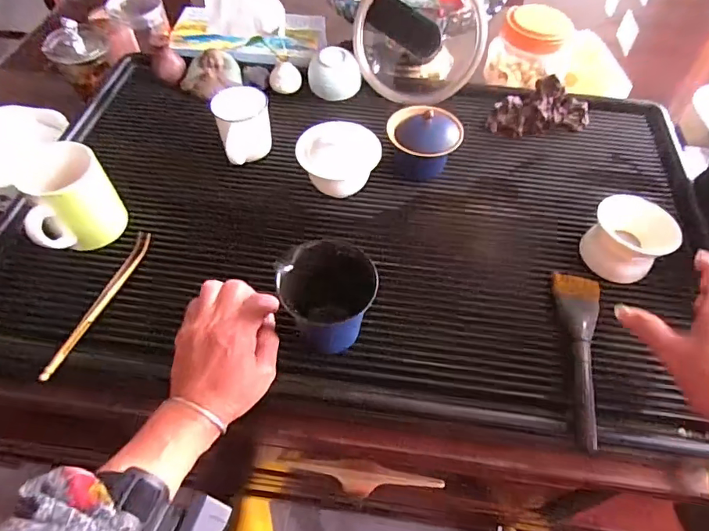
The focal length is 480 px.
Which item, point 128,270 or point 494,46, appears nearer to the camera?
point 128,270

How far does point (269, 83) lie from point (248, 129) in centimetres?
13.9

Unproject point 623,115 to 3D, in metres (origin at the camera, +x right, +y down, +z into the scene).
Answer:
(0.360, -0.200, 0.637)

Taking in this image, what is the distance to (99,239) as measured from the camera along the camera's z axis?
0.508 metres

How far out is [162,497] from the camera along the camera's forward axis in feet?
1.073

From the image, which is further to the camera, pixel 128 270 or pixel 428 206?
pixel 428 206

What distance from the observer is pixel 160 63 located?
2.114ft

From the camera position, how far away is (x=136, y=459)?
33.6cm

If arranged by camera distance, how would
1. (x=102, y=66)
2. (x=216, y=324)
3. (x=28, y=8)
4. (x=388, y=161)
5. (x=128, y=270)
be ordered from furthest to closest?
(x=28, y=8), (x=102, y=66), (x=388, y=161), (x=128, y=270), (x=216, y=324)

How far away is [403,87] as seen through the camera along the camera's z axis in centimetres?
80.0

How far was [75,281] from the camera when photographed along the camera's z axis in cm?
59.0

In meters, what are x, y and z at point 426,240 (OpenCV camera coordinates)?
(0.098, -0.034, 0.649)

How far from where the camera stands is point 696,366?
33.3cm

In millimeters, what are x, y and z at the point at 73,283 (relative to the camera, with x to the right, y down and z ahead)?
(-348, 23, 588)

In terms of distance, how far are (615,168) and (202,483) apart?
0.757 metres

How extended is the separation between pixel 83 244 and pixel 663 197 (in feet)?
2.220

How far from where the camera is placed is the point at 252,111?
55.0 centimetres

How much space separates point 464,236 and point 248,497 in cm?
54.4

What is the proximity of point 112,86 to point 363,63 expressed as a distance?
1.159ft

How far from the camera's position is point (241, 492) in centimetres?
77.0

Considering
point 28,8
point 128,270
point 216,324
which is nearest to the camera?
point 216,324

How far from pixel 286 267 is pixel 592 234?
0.330 meters
